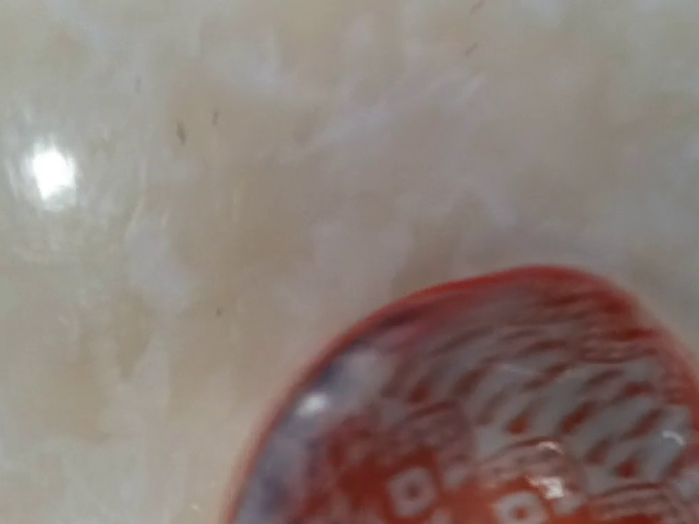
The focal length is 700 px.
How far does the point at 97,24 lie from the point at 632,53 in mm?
159

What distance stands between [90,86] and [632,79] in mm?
160

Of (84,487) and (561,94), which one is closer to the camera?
(84,487)

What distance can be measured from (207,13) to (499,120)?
0.285ft

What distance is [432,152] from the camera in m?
0.194

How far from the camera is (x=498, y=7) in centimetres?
19.9

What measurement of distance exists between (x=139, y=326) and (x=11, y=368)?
0.116ft

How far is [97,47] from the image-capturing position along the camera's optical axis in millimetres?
176

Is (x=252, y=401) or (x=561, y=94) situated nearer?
(x=252, y=401)

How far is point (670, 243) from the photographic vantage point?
8.24 inches

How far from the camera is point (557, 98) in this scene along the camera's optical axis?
0.664 ft

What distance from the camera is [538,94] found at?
0.201 meters

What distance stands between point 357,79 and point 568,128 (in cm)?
6.5

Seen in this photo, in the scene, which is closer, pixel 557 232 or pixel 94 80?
pixel 94 80

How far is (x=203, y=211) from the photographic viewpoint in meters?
0.181

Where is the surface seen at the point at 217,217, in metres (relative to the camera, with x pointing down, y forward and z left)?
(-0.012, 0.181, 0.034)

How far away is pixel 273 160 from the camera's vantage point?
18.5 centimetres

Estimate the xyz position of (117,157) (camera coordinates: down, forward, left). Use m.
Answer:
(-0.027, 0.176, 0.060)

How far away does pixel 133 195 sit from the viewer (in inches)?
6.97

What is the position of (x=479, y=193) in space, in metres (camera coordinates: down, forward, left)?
(-0.019, 0.196, -0.037)

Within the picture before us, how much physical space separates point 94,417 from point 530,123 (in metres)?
0.146
